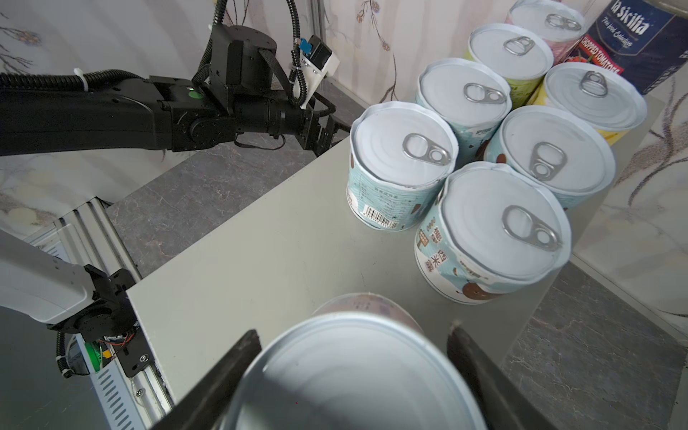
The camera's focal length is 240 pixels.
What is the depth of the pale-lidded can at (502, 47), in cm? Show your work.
True span ≈ 7.7 cm
Edge pixels: (482, 26), (538, 84)
Apparent span = √((538 - 482)² + (84 - 26)²) = 81 px
Depth = focal length · true span / apparent span = 240 · 7.7 / 81 = 22.8 cm
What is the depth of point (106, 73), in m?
0.274
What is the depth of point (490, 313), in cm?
17.5
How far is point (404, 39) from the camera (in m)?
0.593
